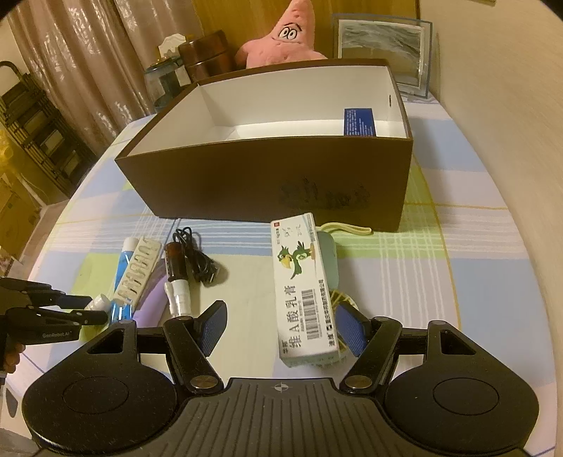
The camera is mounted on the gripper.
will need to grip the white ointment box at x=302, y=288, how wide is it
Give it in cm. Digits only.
3.9
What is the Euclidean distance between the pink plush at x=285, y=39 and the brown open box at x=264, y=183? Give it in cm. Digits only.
38.2
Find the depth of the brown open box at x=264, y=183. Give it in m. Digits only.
0.262
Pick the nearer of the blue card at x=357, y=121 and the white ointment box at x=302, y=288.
white ointment box
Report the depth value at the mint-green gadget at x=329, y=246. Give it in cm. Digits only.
25.3
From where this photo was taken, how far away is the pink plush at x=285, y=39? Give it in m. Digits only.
0.412
